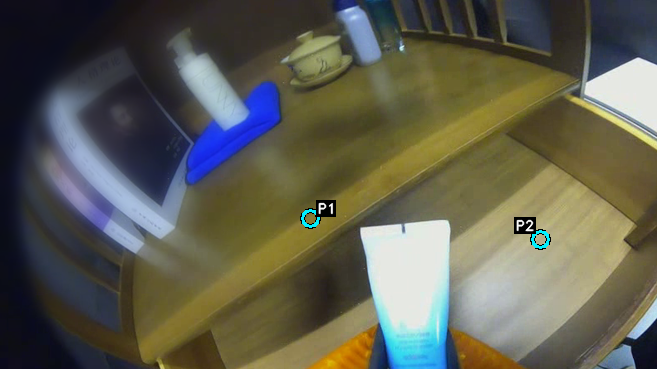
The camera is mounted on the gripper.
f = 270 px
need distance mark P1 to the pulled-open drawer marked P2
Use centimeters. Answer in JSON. {"estimate_cm": 20.8}
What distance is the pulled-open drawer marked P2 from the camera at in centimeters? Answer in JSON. {"estimate_cm": 19.1}
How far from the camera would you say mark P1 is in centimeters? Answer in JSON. {"estimate_cm": 17.2}
